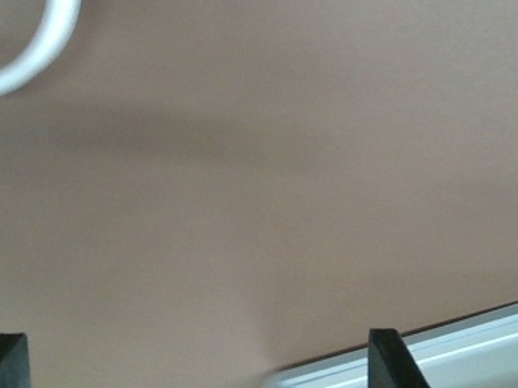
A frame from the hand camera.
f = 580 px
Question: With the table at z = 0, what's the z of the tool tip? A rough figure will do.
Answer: 23 cm

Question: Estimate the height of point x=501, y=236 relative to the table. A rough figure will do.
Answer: 0 cm

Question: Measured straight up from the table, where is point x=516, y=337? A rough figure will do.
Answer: 3 cm

